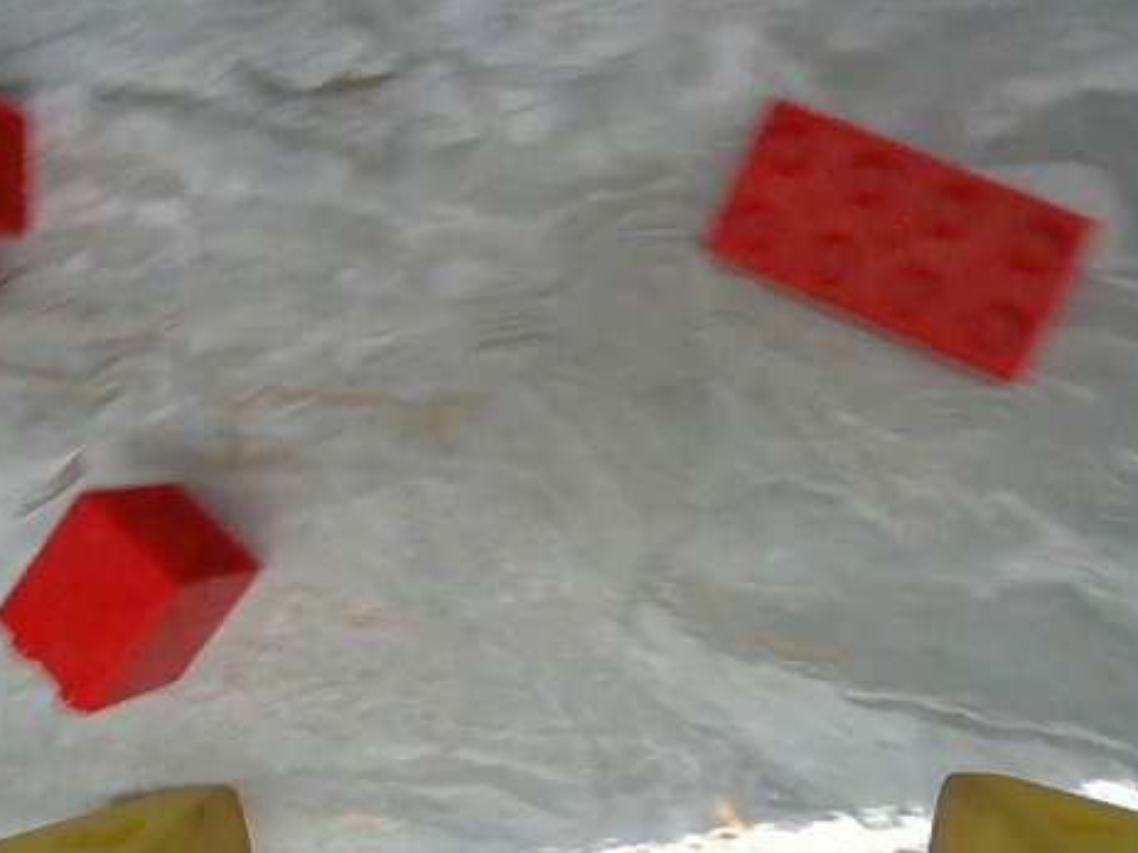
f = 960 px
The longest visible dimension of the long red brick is 64 mm.
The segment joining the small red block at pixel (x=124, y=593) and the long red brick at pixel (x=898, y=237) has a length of 171 mm.
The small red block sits 200 mm from the camera.
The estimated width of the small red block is 42 mm.
